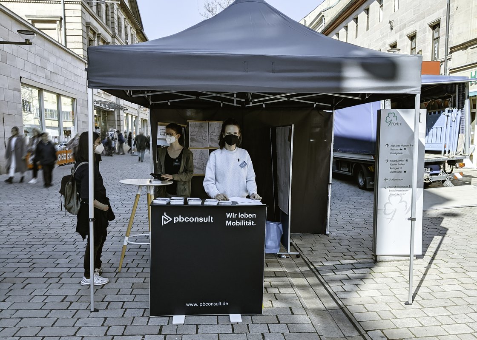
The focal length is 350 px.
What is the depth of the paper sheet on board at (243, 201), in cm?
349.2
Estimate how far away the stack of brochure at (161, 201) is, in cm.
328.5
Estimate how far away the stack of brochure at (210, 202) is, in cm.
332.2
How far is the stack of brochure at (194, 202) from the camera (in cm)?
334.6
